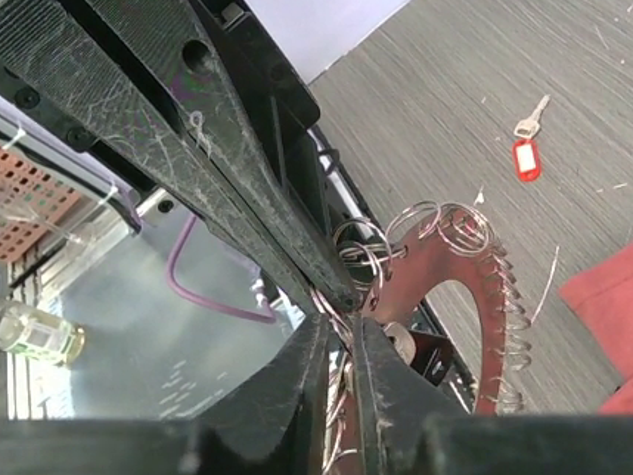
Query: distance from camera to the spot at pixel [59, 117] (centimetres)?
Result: approximately 17.2 centimetres
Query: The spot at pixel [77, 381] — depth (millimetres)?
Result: approximately 784 millimetres
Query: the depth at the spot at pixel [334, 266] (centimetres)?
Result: approximately 16.3 centimetres
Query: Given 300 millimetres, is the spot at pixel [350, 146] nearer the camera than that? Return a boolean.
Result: false
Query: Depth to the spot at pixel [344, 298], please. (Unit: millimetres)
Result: approximately 163 millimetres
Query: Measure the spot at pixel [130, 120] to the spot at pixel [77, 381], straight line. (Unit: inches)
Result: approximately 28.2 inches
